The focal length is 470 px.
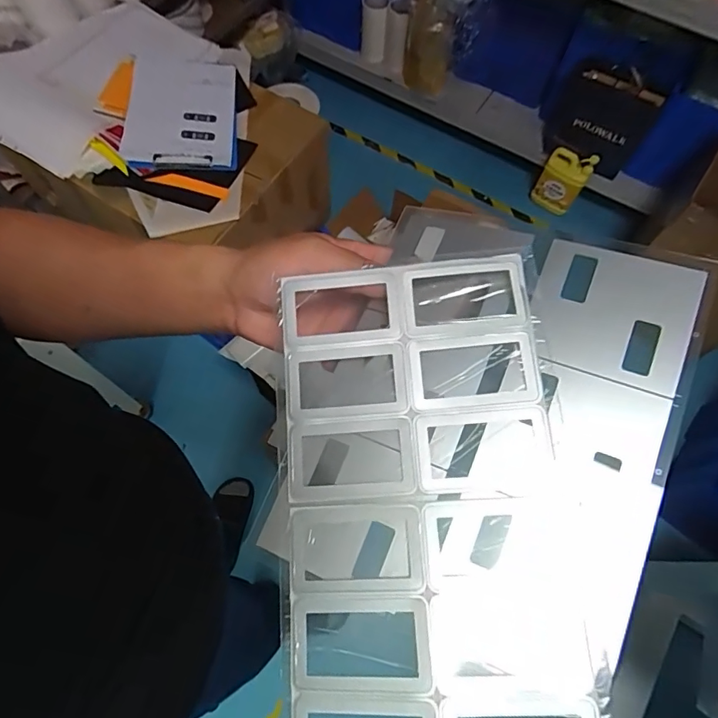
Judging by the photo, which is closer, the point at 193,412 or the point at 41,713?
the point at 41,713

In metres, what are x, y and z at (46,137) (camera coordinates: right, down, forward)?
(-0.649, -0.459, 0.974)

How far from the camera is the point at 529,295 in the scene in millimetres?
250

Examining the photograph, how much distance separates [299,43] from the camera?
193.8 cm

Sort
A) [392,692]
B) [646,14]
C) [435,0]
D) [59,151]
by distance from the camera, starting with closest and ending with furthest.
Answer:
[392,692] < [59,151] < [646,14] < [435,0]

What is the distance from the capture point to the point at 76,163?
3.150ft

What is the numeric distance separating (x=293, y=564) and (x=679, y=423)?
163.3cm

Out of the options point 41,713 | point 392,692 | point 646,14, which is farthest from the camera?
point 646,14

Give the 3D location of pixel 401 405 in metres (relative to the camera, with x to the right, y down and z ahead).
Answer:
(0.022, 0.024, 0.242)

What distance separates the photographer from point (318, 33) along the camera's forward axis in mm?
1878

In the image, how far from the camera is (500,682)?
7.79 inches

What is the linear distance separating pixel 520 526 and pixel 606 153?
1720 mm

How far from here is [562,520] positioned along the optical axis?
214 millimetres

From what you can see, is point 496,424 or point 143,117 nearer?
point 496,424

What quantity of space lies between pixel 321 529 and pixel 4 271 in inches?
11.46

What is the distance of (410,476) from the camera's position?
23.0cm

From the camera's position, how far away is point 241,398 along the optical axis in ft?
5.242

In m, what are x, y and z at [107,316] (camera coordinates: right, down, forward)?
(-0.177, -0.029, 0.328)

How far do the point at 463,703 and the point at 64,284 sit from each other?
0.343m

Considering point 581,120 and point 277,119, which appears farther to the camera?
point 581,120

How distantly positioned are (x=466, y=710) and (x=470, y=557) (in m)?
0.061

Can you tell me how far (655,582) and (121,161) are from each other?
1.498 m

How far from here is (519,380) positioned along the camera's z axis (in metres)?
0.237
